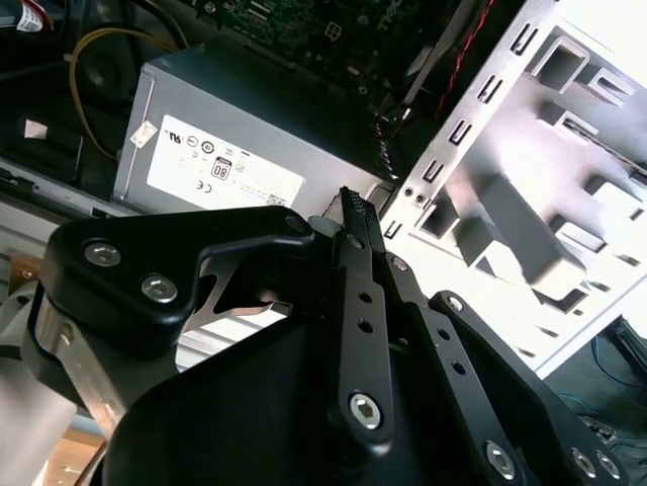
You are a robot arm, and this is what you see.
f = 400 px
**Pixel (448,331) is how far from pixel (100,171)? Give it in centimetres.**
25.2 cm

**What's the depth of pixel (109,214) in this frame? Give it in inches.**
8.7 in

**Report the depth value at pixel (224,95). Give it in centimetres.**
20.3 cm

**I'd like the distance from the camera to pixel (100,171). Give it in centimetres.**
26.3 cm

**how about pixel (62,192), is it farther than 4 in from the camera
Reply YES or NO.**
YES

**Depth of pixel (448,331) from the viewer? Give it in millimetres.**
98 mm

